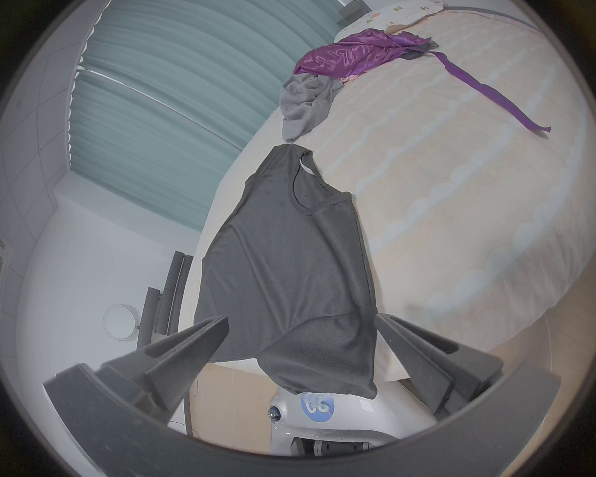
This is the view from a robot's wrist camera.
> Along the viewing direction, how far away is the point at (235, 331), in m?
Around 0.26 meters.
> the point at (242, 113) or the point at (200, 263) nearer to camera
The point at (200, 263).
> what is distance of the point at (186, 203) to the camera
(Unit: m)
Around 2.00 meters.
> what depth is the point at (362, 224) at
(Unit: m)
Around 0.17 meters.
> depth of the point at (172, 172)
(Unit: m)
Around 1.58 meters.
